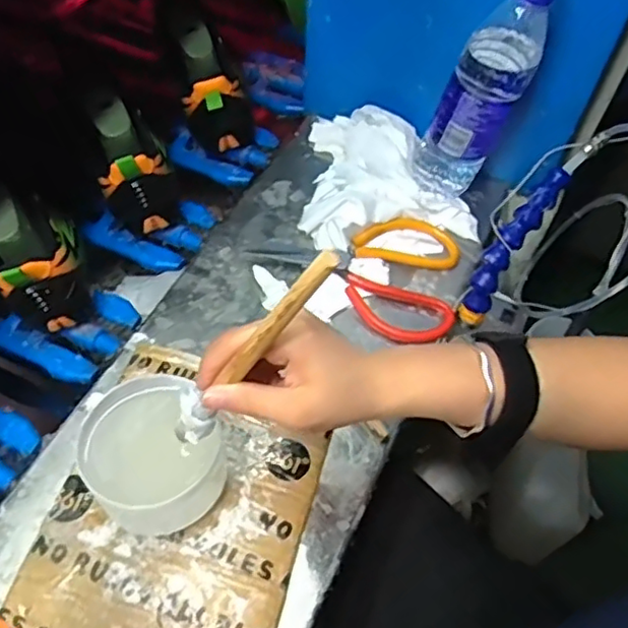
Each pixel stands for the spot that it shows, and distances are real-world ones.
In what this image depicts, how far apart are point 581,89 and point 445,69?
12.5 cm

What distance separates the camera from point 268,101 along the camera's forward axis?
81.6cm

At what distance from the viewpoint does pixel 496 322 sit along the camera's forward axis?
663 millimetres

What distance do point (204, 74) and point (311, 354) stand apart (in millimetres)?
412

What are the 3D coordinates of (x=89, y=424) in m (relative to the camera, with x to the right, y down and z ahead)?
(-0.149, 0.073, 0.421)

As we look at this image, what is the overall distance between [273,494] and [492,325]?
310mm

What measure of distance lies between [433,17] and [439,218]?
0.612 ft

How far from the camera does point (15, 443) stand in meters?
0.538

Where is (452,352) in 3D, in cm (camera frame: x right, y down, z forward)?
(8.4, 2.3, 39.0)

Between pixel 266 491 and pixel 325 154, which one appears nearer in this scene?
pixel 266 491

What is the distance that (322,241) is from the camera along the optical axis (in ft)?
2.009

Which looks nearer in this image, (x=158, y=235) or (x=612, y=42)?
(x=612, y=42)

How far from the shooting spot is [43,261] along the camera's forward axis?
510 millimetres

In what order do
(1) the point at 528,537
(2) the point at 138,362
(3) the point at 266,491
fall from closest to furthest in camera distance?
1. (3) the point at 266,491
2. (2) the point at 138,362
3. (1) the point at 528,537

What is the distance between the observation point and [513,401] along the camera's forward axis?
383 millimetres

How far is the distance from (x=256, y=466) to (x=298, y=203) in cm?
29.4

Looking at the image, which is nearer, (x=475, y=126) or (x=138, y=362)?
(x=138, y=362)

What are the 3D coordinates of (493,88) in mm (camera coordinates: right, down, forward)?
(162, -204, 579)

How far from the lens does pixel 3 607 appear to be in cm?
42.1

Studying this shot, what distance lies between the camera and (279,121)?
0.912 metres

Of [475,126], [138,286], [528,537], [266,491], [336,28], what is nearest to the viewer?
[266,491]

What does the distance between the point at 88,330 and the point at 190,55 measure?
0.286 meters

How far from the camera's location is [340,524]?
47.3cm
